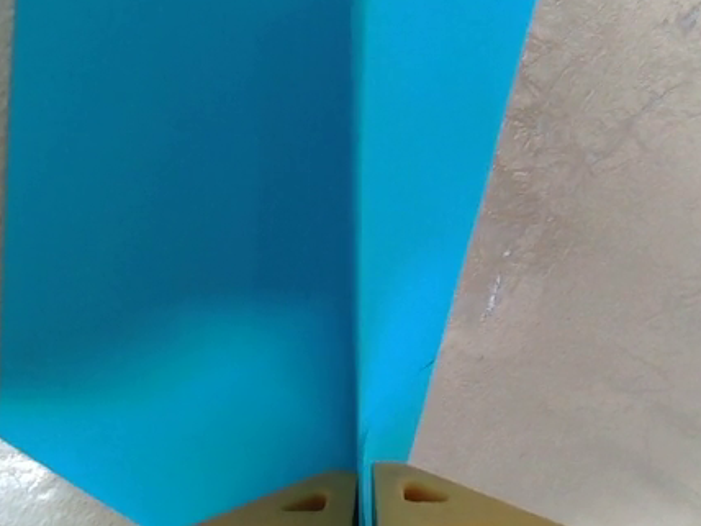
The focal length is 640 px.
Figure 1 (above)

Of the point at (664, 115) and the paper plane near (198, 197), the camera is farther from the point at (664, 115).
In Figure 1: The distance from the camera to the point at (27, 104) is 8 cm.
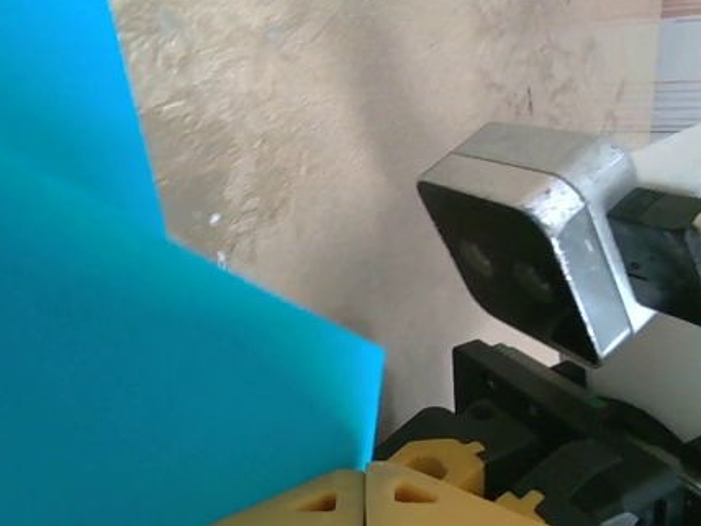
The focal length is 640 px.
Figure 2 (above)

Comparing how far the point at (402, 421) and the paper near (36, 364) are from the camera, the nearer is the paper near (36, 364).
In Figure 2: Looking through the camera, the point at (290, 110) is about 13 cm away.
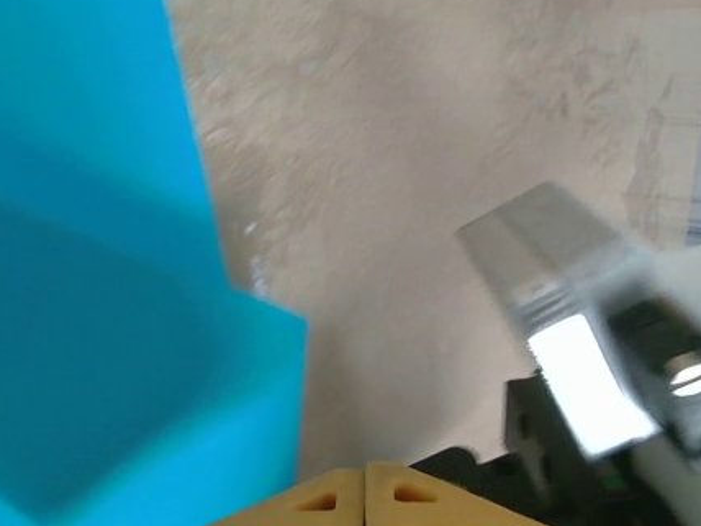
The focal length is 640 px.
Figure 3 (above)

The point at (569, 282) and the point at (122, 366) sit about 8 cm from each other.
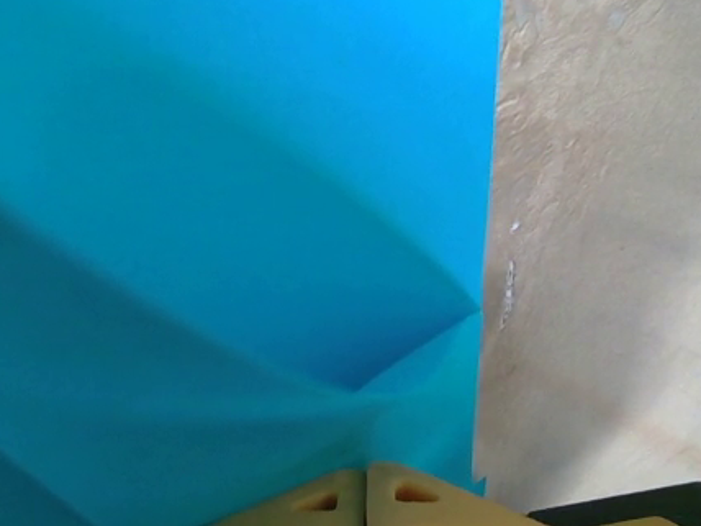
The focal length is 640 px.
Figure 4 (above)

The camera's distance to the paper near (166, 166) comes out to 5 cm.
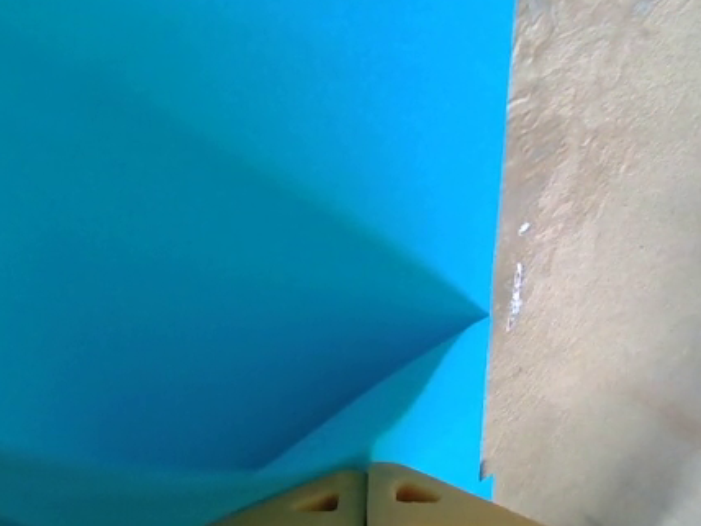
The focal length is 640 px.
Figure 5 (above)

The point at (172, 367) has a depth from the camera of 6 cm.
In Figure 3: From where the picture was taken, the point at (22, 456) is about 10 cm away.
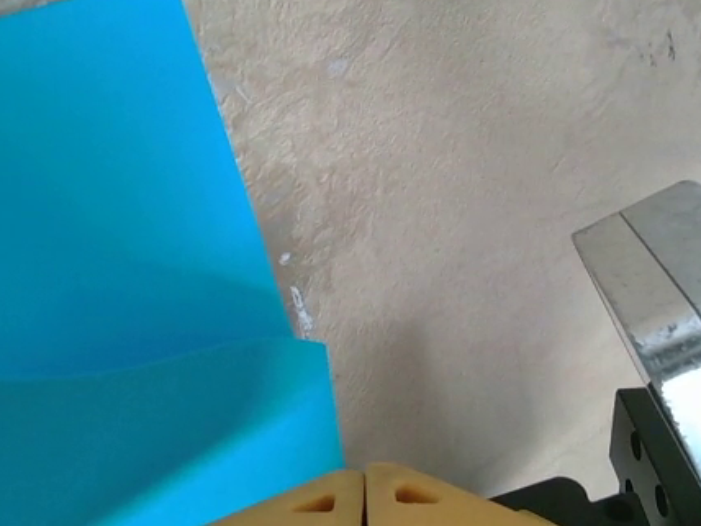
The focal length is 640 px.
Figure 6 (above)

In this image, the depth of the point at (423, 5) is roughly 13 cm.
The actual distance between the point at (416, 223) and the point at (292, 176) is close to 4 cm.
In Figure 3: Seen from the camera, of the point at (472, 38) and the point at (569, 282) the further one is the point at (472, 38).
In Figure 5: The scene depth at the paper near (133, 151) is 5 cm.
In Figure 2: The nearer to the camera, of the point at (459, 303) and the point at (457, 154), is the point at (457, 154).
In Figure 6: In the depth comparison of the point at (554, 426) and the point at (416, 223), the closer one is the point at (416, 223).
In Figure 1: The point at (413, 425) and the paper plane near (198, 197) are 9 cm apart.
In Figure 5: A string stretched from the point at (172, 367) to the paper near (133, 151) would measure 2 cm.
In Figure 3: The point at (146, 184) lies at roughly 11 cm from the camera.
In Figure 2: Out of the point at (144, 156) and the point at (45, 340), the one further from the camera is the point at (144, 156).
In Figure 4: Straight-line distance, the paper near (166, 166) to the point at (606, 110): 8 cm.
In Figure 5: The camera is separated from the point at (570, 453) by 15 cm.
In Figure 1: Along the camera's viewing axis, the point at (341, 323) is 12 cm out.
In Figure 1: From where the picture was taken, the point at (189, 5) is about 9 cm away.
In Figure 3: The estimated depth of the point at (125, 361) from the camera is 11 cm.
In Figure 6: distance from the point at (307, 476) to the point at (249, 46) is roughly 8 cm
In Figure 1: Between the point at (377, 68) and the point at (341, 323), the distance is 5 cm.
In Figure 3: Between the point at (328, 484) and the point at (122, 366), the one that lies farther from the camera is the point at (122, 366).
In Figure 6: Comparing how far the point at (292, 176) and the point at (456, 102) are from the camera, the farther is the point at (456, 102).
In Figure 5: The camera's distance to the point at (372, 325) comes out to 8 cm.
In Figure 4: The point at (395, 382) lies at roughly 9 cm from the camera.
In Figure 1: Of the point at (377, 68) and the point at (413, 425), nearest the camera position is the point at (377, 68).
